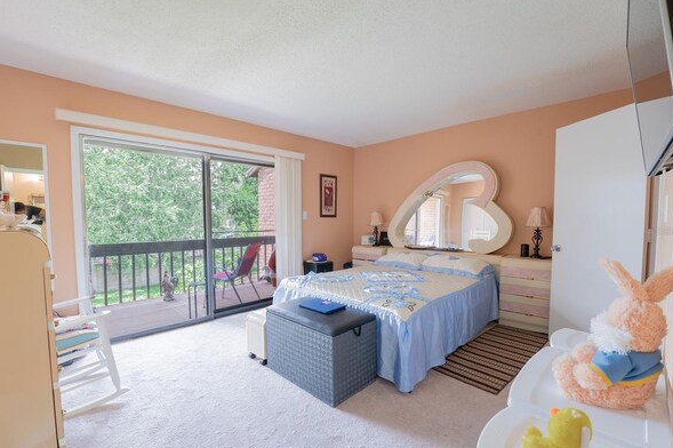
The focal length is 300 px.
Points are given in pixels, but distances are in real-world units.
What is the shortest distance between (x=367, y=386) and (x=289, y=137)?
11.0ft

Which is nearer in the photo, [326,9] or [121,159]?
[326,9]

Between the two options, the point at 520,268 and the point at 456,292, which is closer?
the point at 456,292

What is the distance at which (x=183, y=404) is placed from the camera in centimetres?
199

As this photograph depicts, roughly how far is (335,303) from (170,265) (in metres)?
2.94

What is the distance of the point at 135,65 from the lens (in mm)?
2386

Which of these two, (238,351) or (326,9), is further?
(238,351)

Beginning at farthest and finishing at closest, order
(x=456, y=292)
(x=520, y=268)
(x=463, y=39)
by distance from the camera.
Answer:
(x=520, y=268), (x=456, y=292), (x=463, y=39)

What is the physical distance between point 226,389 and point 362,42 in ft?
8.67

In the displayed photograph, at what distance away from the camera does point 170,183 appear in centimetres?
374

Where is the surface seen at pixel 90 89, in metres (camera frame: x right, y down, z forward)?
(-2.25, -1.22, 2.74)

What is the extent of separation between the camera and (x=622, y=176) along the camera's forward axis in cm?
246

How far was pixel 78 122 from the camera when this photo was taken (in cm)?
265

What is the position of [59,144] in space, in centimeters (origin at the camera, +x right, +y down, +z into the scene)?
(-242, -69, 260)

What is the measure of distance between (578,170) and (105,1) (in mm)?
3641

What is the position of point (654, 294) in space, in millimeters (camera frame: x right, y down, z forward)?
(876, 196, 850)

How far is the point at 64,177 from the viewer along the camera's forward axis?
2627 mm

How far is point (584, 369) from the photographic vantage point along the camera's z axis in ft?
2.77

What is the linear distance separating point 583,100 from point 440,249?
2.20m

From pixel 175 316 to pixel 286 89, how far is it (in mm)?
3019

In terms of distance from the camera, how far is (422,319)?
7.33 ft

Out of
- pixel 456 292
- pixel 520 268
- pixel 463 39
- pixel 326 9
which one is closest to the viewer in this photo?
pixel 326 9

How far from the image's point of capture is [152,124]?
3.09m
